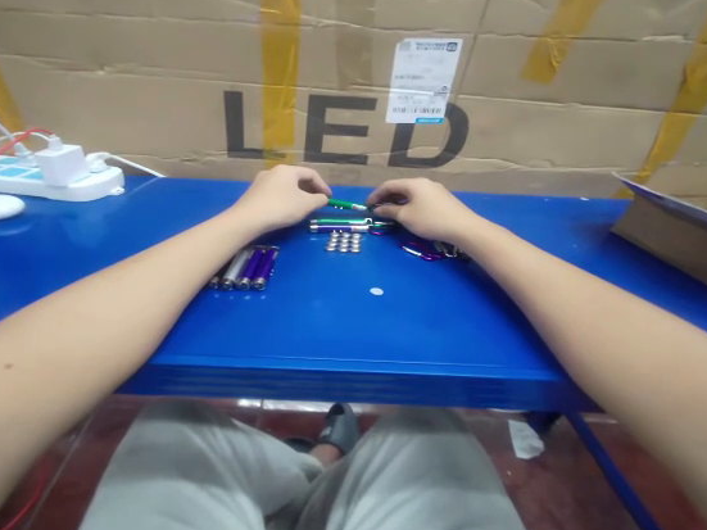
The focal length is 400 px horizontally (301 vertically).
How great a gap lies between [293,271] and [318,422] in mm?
891

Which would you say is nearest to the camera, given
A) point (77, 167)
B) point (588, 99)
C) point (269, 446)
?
point (77, 167)

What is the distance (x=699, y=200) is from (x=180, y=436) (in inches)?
28.42

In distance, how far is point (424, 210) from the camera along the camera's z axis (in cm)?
40.4

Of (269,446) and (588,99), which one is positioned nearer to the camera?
(588,99)

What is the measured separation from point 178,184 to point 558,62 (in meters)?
0.541

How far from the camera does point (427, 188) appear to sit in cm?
41.1

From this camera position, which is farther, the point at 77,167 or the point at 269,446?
the point at 269,446

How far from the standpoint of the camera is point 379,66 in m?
0.459

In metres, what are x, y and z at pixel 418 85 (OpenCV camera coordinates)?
(0.081, -0.299, 0.482)

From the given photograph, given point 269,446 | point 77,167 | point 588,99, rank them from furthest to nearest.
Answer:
point 269,446, point 588,99, point 77,167

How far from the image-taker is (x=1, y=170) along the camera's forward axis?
45.5cm

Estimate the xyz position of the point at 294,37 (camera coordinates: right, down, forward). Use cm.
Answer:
(-6.7, -35.0, 42.1)

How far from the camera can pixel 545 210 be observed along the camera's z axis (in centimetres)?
60.5

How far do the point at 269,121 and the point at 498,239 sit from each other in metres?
0.358

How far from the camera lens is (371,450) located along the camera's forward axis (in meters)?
0.593

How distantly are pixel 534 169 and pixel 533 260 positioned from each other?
12.83 inches

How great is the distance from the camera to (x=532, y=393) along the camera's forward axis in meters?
0.551

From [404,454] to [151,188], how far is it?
56.3cm

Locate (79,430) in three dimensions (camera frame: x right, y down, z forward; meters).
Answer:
(-0.699, 0.549, 1.046)

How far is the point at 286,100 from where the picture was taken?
48.8 cm

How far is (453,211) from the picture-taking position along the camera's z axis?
396mm
